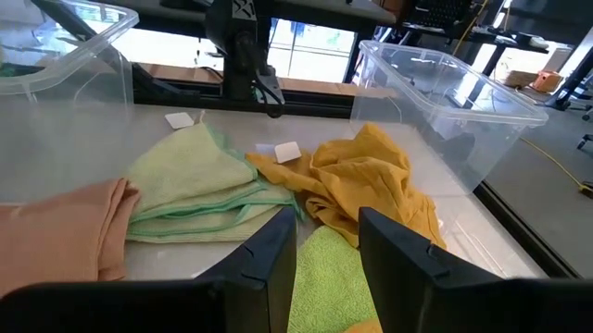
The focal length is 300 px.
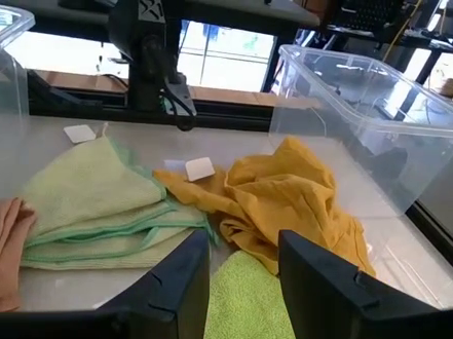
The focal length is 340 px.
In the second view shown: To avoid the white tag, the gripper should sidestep right.
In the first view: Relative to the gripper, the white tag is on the left.
